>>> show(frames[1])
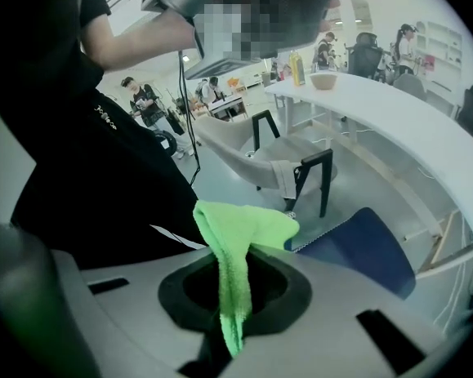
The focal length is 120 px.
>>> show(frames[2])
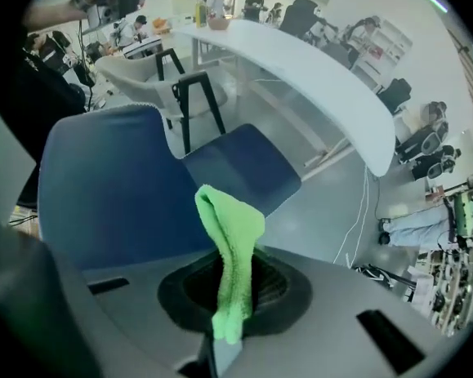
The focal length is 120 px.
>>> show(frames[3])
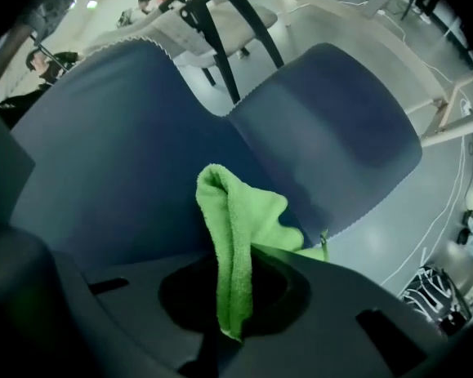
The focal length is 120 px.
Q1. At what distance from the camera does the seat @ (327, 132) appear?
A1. 192mm from the camera.

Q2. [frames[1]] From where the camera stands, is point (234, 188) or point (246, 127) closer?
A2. Looks like point (246, 127).

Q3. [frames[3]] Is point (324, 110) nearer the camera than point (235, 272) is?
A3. No

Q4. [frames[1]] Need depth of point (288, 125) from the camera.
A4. It's about 696mm away.

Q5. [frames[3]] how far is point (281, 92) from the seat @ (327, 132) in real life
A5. The distance is about 130mm.

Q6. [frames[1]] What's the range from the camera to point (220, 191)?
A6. 1197mm or so.

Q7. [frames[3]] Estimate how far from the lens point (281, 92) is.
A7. Approximately 215mm.

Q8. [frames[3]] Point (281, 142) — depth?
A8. About 230mm.

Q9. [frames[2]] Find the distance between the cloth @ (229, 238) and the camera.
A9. 95mm, roughly.

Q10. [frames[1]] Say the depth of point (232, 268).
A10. Roughly 84mm.

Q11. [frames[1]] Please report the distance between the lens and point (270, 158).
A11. Point (270, 158) sits about 610mm away.

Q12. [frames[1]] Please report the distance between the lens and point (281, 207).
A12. Maybe 890mm.

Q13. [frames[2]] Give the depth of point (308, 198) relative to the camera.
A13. 909mm, roughly.

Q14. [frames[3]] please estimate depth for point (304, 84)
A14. I'd say 193mm.

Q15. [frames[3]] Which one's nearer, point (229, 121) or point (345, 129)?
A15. Point (345, 129) is closest.

